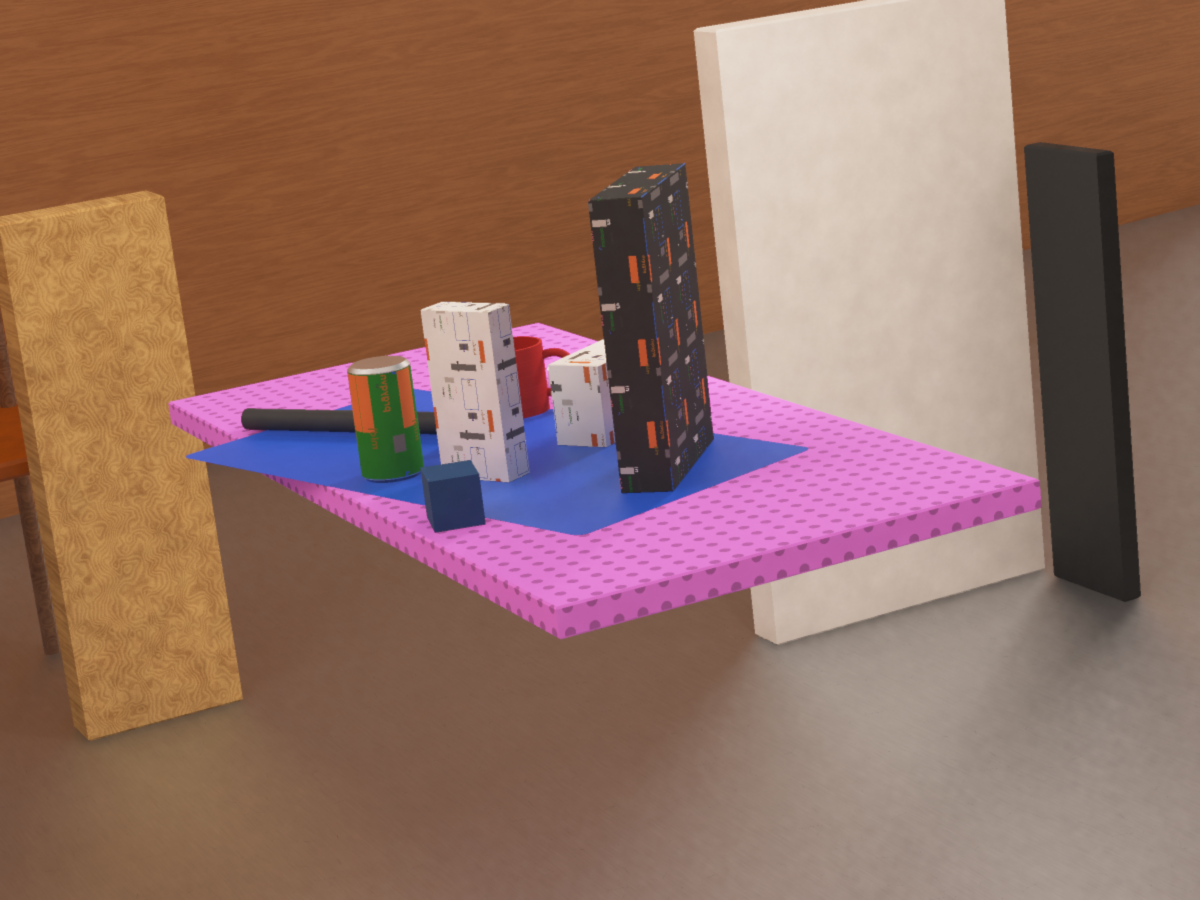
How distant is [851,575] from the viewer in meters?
4.254

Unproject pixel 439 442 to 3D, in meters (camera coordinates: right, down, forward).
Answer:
(-0.166, -0.008, 2.643)

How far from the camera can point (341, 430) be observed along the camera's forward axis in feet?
9.462

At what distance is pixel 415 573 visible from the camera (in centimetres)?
483.5

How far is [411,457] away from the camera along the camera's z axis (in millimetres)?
2658

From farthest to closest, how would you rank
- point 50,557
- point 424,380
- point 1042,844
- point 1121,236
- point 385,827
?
point 1121,236 → point 50,557 → point 385,827 → point 1042,844 → point 424,380

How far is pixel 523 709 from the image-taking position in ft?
13.317

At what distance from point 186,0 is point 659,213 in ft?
11.065

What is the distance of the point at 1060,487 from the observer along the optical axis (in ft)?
14.171

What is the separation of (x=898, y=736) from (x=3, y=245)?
1.551 metres

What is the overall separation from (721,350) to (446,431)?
3772mm

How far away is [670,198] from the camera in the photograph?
2539mm

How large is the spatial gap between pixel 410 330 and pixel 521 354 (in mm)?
3260

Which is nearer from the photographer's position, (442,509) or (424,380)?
(442,509)

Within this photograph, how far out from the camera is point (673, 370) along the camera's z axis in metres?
2.522

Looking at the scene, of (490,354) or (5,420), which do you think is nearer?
(490,354)

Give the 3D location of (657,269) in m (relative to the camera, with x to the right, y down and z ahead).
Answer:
(0.056, -0.175, 2.477)
